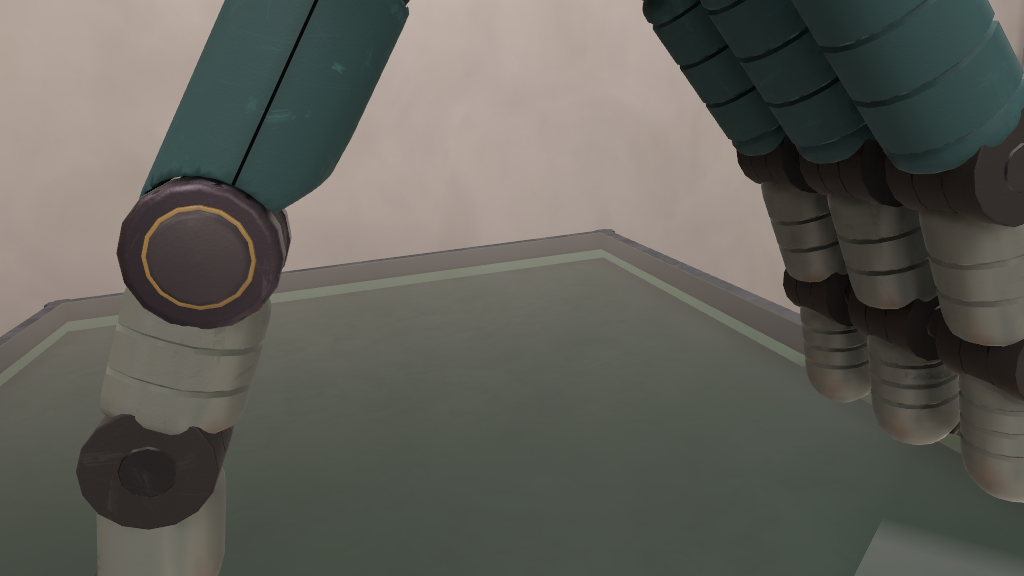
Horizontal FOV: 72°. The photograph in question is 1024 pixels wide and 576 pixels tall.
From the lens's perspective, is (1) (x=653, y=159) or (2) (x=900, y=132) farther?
(1) (x=653, y=159)

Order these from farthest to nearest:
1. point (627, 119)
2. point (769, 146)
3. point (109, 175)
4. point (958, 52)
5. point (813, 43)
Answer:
1. point (627, 119)
2. point (109, 175)
3. point (769, 146)
4. point (813, 43)
5. point (958, 52)

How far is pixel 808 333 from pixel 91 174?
7.313ft

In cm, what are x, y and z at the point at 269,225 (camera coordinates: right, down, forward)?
(-5.5, -1.4, 16.1)

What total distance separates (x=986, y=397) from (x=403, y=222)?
7.039 feet

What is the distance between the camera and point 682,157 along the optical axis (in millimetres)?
2438

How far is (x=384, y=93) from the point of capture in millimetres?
2166

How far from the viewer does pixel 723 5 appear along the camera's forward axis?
187 mm

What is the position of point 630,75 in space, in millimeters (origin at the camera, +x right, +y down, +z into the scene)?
(388, -696, 2329)

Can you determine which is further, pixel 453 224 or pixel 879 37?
pixel 453 224

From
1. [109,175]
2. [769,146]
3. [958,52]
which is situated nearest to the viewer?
[958,52]

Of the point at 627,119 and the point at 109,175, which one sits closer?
the point at 109,175

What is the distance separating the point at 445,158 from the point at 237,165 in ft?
7.019

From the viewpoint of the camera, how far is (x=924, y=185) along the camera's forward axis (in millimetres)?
176

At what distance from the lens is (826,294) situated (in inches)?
9.81

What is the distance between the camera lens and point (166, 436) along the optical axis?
168 mm

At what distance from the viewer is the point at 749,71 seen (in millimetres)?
200

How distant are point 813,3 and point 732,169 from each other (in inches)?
97.09

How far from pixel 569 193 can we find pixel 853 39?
2.239 m

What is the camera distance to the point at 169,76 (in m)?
2.022

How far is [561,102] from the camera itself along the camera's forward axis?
2297 mm

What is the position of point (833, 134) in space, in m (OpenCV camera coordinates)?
(0.089, -0.042, 0.196)

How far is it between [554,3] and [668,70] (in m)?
0.441
